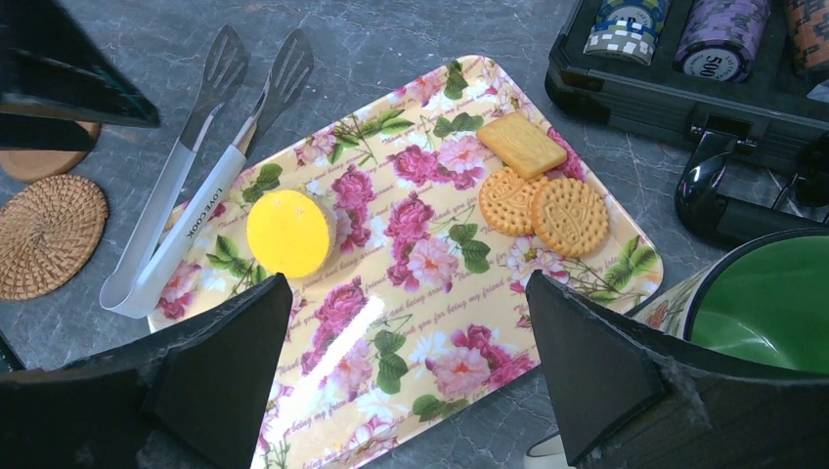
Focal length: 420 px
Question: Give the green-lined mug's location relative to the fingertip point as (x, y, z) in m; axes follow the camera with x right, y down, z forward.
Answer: (0.168, 0.020, 0.058)

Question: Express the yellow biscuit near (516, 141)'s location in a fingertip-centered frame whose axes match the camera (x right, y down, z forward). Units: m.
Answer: (0.070, -0.079, 0.129)

